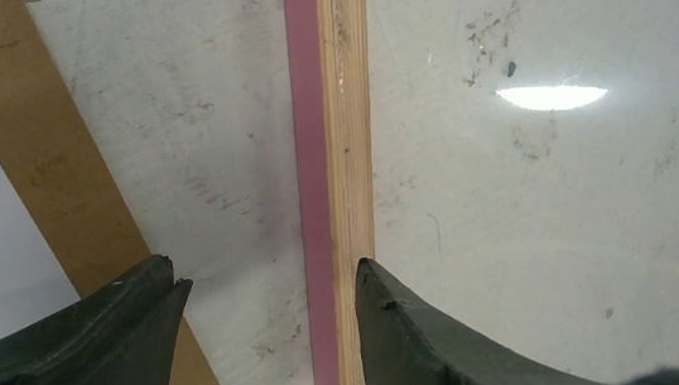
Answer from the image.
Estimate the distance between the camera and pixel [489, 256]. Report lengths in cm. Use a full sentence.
The depth at pixel [489, 256] is 23.0 cm.
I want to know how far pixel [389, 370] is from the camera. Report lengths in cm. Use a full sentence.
In this image, the depth of pixel [389, 370] is roughly 10.0 cm.
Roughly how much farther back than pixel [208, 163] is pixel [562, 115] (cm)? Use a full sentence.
Taking pixel [208, 163] as the reference, pixel [562, 115] is farther away by 7.2 cm.
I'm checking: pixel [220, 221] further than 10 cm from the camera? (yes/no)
yes
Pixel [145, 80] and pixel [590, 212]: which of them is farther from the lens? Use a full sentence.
When pixel [145, 80] and pixel [590, 212] are compared by camera distance, the farther is pixel [590, 212].
